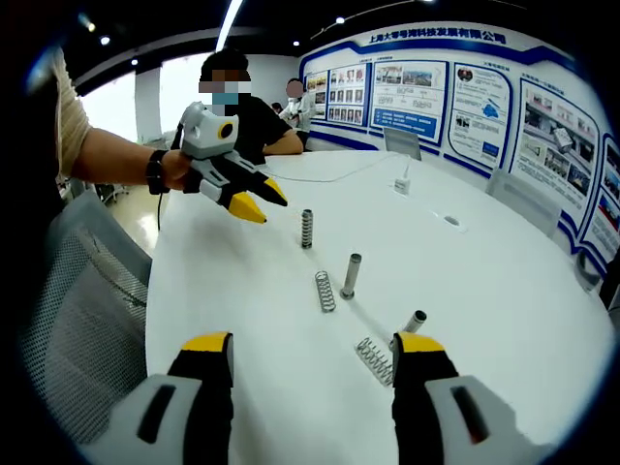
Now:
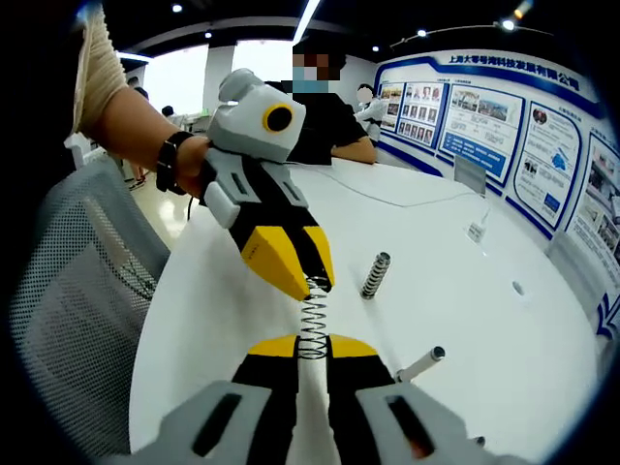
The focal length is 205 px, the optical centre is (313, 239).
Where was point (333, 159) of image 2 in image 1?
[266, 157]
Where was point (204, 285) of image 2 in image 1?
[185, 269]
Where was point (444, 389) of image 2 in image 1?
[388, 298]
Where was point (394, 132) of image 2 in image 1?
[325, 119]
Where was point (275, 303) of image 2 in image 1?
[239, 266]
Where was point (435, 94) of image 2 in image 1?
[359, 75]
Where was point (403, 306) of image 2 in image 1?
[336, 248]
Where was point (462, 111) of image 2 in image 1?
[387, 86]
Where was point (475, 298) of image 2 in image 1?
[404, 233]
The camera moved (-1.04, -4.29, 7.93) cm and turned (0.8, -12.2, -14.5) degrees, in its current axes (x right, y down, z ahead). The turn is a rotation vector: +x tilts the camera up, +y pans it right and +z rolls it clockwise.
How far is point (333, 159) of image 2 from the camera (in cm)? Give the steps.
In image 1: (266, 157)
Lens distortion: too large to triangulate
Estimated depth ≈ 71.3 cm
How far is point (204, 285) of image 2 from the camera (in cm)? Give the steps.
In image 1: (185, 269)
Lens distortion: too large to triangulate
Estimated depth ≈ 19.6 cm
